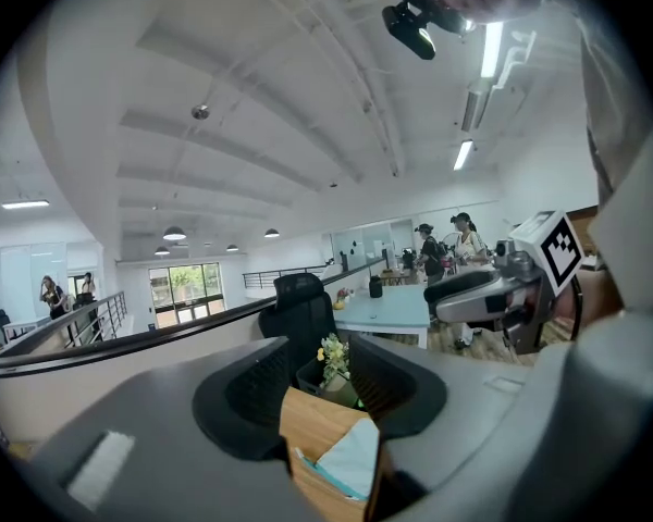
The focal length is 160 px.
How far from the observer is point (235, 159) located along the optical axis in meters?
3.093

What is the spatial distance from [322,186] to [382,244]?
2942 millimetres

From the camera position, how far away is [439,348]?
65.75 inches

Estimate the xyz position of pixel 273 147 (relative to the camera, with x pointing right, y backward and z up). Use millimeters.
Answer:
(-1158, -3116, 2539)

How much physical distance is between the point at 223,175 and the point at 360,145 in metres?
3.529

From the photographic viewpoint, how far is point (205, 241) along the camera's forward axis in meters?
5.529

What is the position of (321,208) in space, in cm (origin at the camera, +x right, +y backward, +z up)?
(-17.5, -582.4, 193.3)

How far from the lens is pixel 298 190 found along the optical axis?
18.028 ft

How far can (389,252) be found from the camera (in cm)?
514.3

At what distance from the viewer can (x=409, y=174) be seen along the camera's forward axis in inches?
174.37

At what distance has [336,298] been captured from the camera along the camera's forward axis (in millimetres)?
1584

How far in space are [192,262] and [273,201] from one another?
4.000 meters

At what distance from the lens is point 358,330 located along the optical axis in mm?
1131

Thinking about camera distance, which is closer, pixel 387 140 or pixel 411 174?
pixel 387 140

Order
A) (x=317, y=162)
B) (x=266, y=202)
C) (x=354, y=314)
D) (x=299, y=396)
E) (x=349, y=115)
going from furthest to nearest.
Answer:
1. (x=266, y=202)
2. (x=317, y=162)
3. (x=349, y=115)
4. (x=354, y=314)
5. (x=299, y=396)

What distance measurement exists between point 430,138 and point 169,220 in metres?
8.144

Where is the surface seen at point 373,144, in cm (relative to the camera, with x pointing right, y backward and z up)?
(112.5, -329.6, 273.6)

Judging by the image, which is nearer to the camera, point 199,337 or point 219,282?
point 199,337

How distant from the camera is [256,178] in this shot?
13.728 ft

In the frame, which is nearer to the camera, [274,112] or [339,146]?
[274,112]

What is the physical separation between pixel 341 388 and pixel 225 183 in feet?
17.152

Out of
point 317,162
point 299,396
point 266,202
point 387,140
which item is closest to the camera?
point 299,396

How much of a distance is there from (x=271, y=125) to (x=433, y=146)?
3.708 m
